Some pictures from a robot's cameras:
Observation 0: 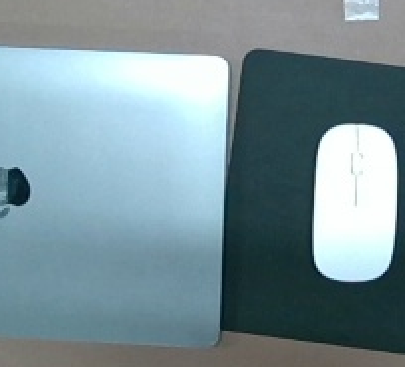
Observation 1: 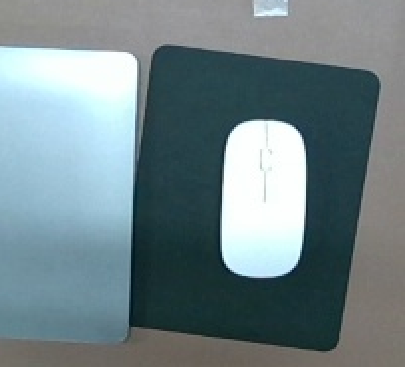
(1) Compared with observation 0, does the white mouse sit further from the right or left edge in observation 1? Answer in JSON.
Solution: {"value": "right"}
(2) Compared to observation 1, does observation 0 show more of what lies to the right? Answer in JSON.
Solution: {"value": "no"}
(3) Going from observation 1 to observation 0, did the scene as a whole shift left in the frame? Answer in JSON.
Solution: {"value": "no"}
